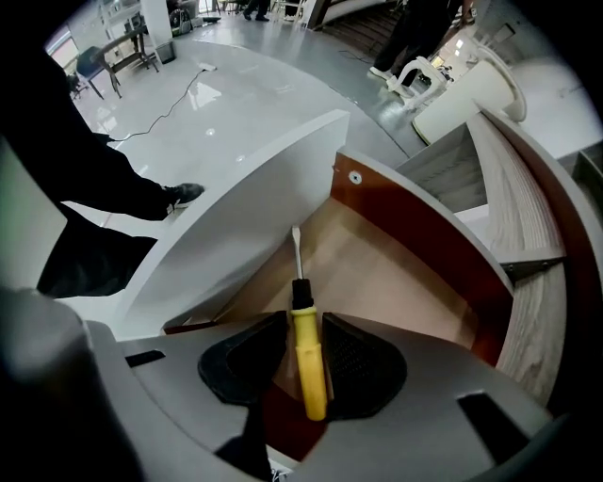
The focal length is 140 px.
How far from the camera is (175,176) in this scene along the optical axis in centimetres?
55.2

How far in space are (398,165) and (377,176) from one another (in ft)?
2.688

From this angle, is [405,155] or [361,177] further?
[405,155]

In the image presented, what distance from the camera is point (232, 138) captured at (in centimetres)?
63.9

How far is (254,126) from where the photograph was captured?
675 millimetres

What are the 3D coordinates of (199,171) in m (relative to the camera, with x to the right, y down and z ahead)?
(-0.518, -0.350, 0.584)

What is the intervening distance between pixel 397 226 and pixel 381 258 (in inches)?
1.23

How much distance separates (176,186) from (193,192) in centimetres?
8.4

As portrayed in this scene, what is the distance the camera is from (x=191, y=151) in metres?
0.582

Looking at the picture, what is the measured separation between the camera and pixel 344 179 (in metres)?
0.114

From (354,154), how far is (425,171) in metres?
0.690

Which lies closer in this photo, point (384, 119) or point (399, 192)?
point (399, 192)

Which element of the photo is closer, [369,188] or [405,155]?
[369,188]

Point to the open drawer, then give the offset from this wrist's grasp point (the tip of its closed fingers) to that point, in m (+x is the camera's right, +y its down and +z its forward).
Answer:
(405, 282), offset (0.098, -0.016, -0.001)

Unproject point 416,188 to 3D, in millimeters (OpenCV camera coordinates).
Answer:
(78, -35, 78)

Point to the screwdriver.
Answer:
[307,362]

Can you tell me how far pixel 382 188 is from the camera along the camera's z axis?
0.306 ft

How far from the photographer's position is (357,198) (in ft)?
0.394

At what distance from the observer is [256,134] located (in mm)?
673
